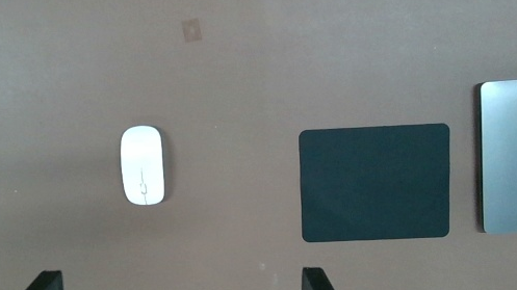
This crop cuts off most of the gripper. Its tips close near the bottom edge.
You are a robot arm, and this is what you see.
Q1. Question for the scene: gripper goes 300 millimeters ahead in its facing direction — is the mouse still beyond it?
[a] Yes
[b] No
A1. a

Q2. Tell me the sideways offset of the mouse relative to the end effector.
[a] left 85 millimeters
[b] right 85 millimeters
A2. a

